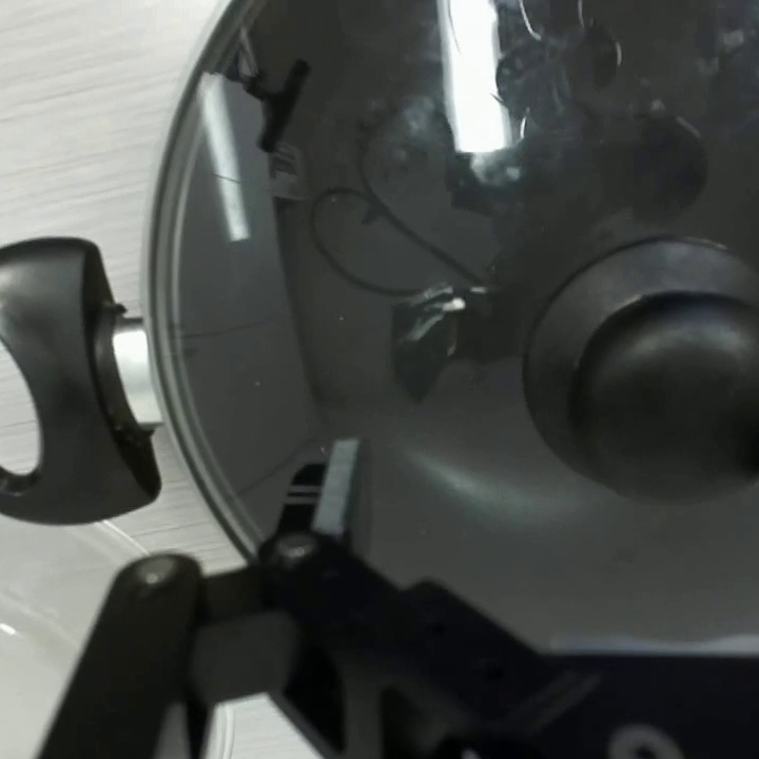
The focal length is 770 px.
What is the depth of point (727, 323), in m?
0.15
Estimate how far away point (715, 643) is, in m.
0.24
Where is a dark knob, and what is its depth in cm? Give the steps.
Pixel: (688, 389)
Opposite edges: (640, 242), (682, 500)
Apparent span = sqrt((682 - 640)^2 + (500 - 242)^2) = 261 px
Physical span ≈ 5.3 cm
Distance from the camera = focal length * physical span / apparent span = 770 * 5.3 / 261 = 15.6 cm
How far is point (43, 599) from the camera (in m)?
0.32
